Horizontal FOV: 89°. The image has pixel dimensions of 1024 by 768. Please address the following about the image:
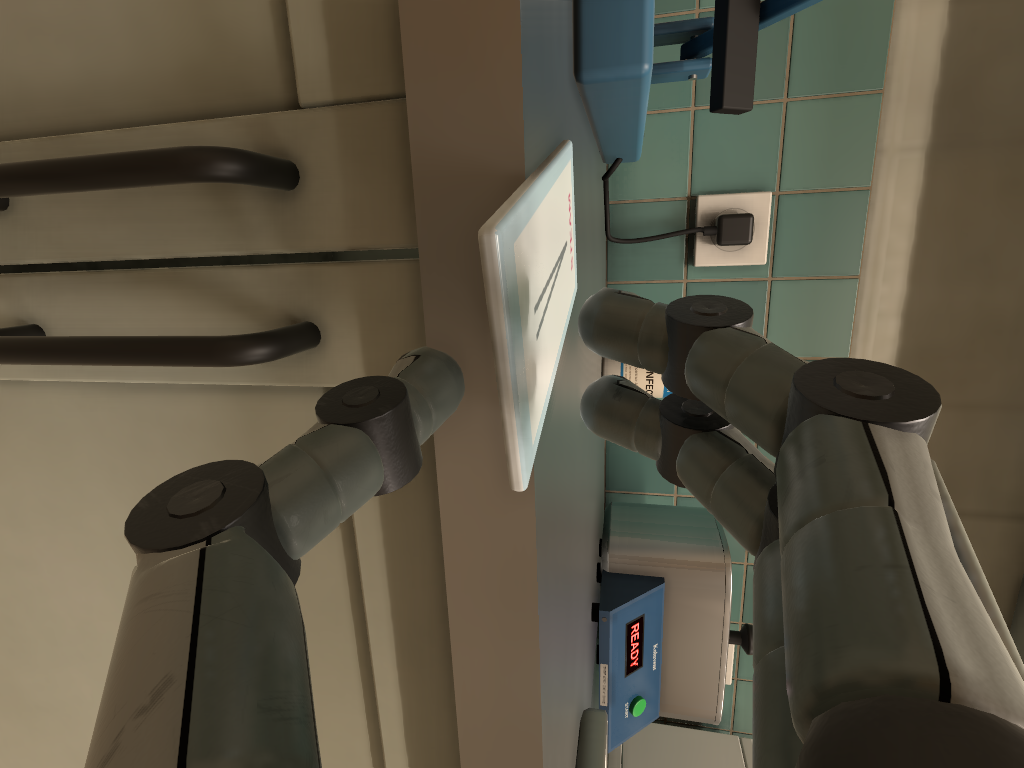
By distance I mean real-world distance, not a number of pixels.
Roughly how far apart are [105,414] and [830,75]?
0.73m

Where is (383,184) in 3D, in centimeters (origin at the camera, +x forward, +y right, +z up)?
(18.7, -4.6, 7.2)

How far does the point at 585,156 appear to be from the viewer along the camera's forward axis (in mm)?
352

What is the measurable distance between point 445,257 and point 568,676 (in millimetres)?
256

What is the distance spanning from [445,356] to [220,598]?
2.76 inches

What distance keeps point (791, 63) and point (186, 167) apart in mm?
658

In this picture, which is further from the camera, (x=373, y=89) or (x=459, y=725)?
(x=459, y=725)

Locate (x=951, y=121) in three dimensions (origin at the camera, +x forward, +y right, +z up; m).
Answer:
(0.576, 0.486, 0.290)

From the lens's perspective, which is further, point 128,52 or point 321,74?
point 128,52

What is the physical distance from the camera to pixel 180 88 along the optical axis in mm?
204

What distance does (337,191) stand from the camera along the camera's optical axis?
0.629 feet

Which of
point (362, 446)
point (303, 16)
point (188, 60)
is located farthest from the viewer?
point (188, 60)

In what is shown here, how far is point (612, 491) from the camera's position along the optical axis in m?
0.76

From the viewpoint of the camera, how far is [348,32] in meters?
0.18

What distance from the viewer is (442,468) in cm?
18.4

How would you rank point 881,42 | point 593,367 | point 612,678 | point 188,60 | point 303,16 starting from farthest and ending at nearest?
point 881,42, point 612,678, point 593,367, point 188,60, point 303,16

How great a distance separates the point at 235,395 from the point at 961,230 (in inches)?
29.93

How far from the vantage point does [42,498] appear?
0.28 metres

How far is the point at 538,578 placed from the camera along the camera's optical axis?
7.45 inches

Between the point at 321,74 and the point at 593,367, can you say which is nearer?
the point at 321,74

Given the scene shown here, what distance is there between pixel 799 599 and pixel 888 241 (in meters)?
0.73

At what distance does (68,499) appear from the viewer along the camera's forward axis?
0.904ft

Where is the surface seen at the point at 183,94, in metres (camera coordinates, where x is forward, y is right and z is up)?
(0.204, -0.129, 0.113)
